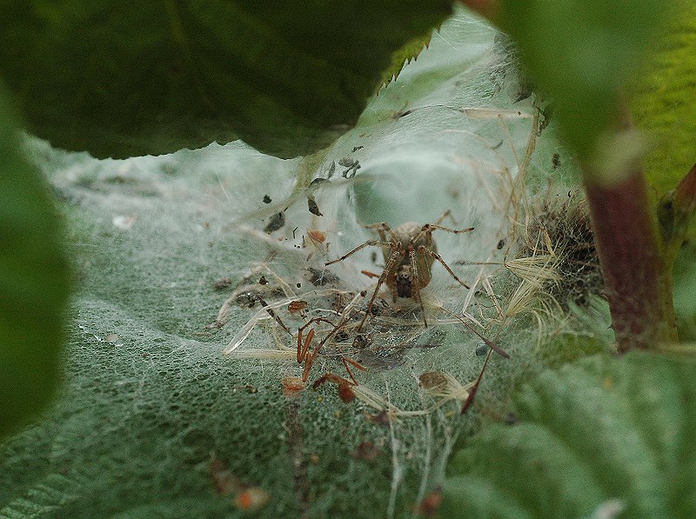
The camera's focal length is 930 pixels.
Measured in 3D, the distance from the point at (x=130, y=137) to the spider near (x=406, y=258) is 6.4cm.
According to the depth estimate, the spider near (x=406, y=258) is 15.4cm from the camera.
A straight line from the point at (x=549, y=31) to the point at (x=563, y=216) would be 6.3cm long.
